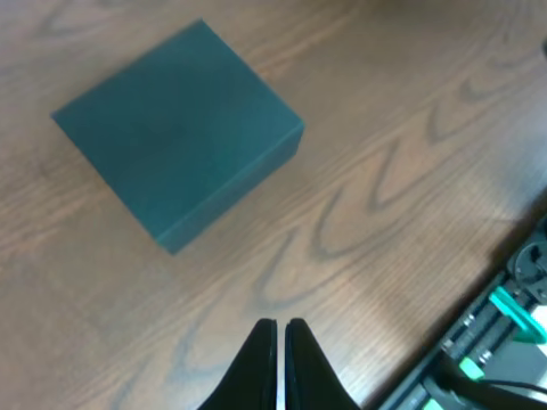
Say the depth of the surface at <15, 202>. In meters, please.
0.437 m.
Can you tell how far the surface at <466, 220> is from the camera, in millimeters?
482 mm.
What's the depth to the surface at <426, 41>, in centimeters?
55.8 cm.
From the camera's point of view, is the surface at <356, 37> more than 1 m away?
No.
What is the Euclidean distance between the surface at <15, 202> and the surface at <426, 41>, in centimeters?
60.4 cm.
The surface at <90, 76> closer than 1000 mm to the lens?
Yes.
